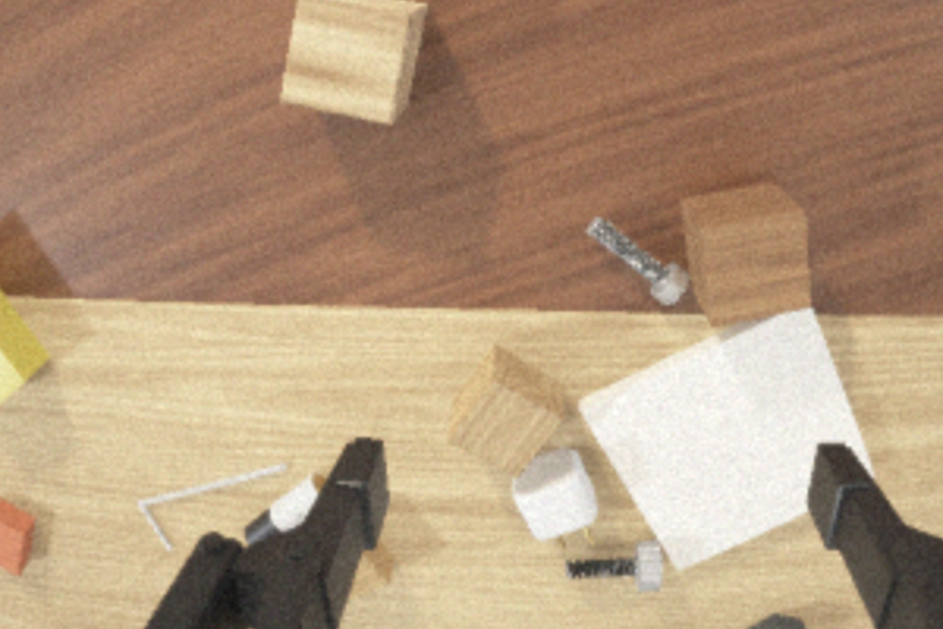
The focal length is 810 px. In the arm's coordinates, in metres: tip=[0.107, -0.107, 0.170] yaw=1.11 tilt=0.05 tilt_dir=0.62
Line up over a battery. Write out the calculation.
Battery: at (284, 511)
Where the gripper would land: (562, 228)
Error right in the image ~ -0.121 m
Error up in the image ~ -0.125 m
Image right, in the arm's axes = (cos(yaw), sin(yaw)) = (cos(1.11), sin(1.11)) = (0.445, 0.896)
Image up, in the arm's axes = (-sin(yaw), cos(yaw)) = (-0.896, 0.445)
Move = error right * image right + error up * image up = -0.121 * (0.445, 0.896) + (-0.125) * (-0.896, 0.445) = (0.058, -0.164) m
New position = tip + move = (0.107, -0.107) + (0.058, -0.164) = (0.165, -0.271) m
Length of the move = sqrt(0.058**2 + (-0.164)**2) = 0.174 m
Lined up before moving (within 0.02 m)? 0.174 >= 0.02, so no
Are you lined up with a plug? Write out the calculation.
Plug: at (557, 495)
Where the gripper would land: (562, 228)
Error right in the image ~ -0.001 m
Error up in the image ~ -0.102 m
Image right, in the arm's axes = (cos(yaw), sin(yaw)) = (cos(1.11), sin(1.11)) = (0.445, 0.896)
Image up, in the arm's axes = (-sin(yaw), cos(yaw)) = (-0.896, 0.445)
Move = error right * image right + error up * image up = -0.001 * (0.445, 0.896) + (-0.102) * (-0.896, 0.445) = (0.091, -0.046) m
New position = tip + move = (0.107, -0.107) + (0.091, -0.046) = (0.198, -0.153) m
Length of the move = sqrt(0.091**2 + (-0.046)**2) = 0.102 m
Lined up (within 0.02 m)? 0.102 >= 0.02, so no
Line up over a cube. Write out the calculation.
Cube: at (507, 413)
Where the gripper would land: (562, 228)
Error right in the image ~ -0.020 m
Error up in the image ~ -0.060 m
Image right, in the arm's axes = (cos(yaw), sin(yaw)) = (cos(1.11), sin(1.11)) = (0.445, 0.896)
Image up, in the arm's axes = (-sin(yaw), cos(yaw)) = (-0.896, 0.445)
Move = error right * image right + error up * image up = -0.020 * (0.445, 0.896) + (-0.060) * (-0.896, 0.445) = (0.045, -0.045) m
New position = tip + move = (0.107, -0.107) + (0.045, -0.045) = (0.152, -0.152) m
Length of the move = sqrt(0.045**2 + (-0.045)**2) = 0.064 m
Lined up before moving (within 0.02 m)? 0.064 >= 0.02, so no
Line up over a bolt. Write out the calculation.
Bolt: at (642, 262)
Where the gripper would land: (562, 228)
Error right in the image ~ 0.030 m
Error up in the image ~ -0.009 m
Image right, in the arm's axes = (cos(yaw), sin(yaw)) = (cos(1.11), sin(1.11)) = (0.445, 0.896)
Image up, in the arm's axes = (-sin(yaw), cos(yaw)) = (-0.896, 0.445)
Move = error right * image right + error up * image up = 0.030 * (0.445, 0.896) + (-0.009) * (-0.896, 0.445) = (0.021, 0.023) m
New position = tip + move = (0.107, -0.107) + (0.021, 0.023) = (0.128, -0.084) m
Length of the move = sqrt(0.021**2 + 0.023**2) = 0.031 m
Lined up before moving (within 0.02 m)? 0.031 >= 0.02, so no
